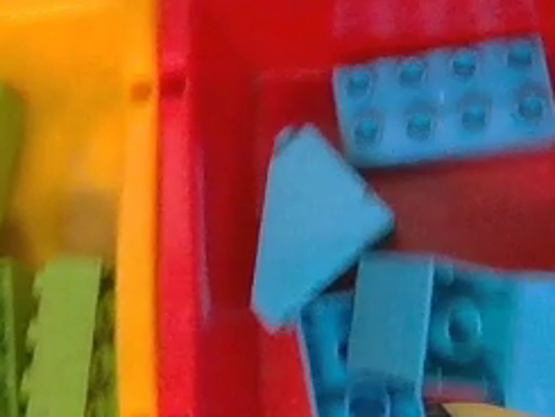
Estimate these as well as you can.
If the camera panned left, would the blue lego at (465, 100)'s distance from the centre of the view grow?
yes
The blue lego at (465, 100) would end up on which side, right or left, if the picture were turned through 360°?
right
